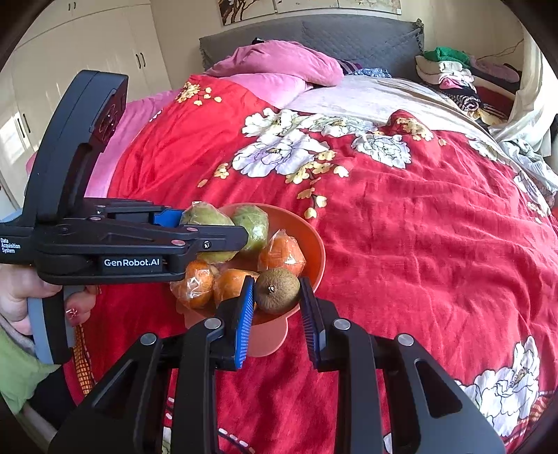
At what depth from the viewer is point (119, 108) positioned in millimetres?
104

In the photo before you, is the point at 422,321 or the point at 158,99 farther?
the point at 158,99

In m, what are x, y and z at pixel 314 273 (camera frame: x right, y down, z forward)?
(0.030, 0.034, 0.165)

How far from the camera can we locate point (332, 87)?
2.797 ft

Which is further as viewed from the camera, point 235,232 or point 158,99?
point 158,99

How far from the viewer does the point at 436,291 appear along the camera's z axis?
14.3 centimetres

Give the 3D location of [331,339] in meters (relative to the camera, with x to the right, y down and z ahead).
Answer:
(0.021, 0.042, 0.073)

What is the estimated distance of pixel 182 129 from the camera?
1.159 ft

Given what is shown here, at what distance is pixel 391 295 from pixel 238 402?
14.4 cm

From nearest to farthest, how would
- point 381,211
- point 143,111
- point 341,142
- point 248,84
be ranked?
point 381,211
point 341,142
point 143,111
point 248,84

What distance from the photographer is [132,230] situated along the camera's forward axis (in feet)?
0.28

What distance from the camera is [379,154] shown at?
0.29m

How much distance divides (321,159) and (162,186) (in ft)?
0.89

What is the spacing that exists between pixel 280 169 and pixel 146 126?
0.30m

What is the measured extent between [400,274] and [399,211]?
78 mm

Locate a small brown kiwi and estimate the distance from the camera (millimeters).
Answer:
(278, 293), 104 millimeters

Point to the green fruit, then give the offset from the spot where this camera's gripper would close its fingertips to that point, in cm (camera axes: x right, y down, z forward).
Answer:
(206,218), offset (-5.3, -4.5, 2.5)

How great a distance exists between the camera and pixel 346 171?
10.12 inches

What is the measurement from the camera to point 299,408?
107mm
